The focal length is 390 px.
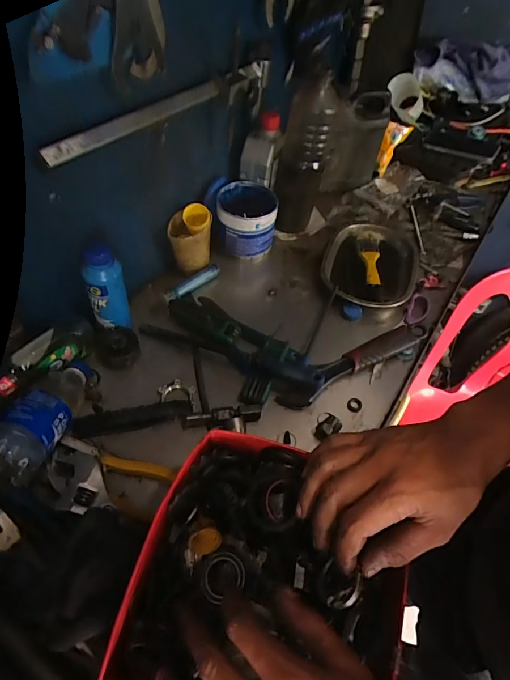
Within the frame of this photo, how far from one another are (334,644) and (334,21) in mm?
877

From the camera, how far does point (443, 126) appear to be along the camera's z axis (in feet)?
3.032

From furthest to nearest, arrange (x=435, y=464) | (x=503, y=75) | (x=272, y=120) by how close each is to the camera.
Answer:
(x=503, y=75) > (x=272, y=120) > (x=435, y=464)

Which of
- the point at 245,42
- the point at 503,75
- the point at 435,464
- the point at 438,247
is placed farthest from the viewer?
the point at 503,75

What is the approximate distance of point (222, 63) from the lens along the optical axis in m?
0.582

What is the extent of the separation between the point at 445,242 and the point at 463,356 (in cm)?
67.9

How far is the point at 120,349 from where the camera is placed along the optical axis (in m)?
0.536

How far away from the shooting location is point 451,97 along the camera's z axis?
1000 millimetres

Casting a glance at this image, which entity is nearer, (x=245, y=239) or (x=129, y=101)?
(x=129, y=101)

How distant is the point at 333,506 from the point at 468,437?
0.117 m

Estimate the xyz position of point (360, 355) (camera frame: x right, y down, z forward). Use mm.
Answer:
(150, 21, 559)

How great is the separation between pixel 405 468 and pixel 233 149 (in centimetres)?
56.3

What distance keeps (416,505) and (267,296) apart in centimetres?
44.3

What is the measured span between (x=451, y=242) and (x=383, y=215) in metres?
0.142

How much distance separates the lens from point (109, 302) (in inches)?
20.39

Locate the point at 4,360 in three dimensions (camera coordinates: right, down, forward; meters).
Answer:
(-0.293, 0.024, 0.458)

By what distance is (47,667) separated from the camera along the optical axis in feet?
1.073

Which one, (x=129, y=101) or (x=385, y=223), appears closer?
(x=129, y=101)

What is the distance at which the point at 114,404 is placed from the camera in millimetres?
518

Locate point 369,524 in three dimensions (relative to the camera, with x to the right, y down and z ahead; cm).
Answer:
(8.1, 13.0, 27.7)

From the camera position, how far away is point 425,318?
2.066ft

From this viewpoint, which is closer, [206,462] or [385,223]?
[206,462]

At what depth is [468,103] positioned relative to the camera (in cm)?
99.7
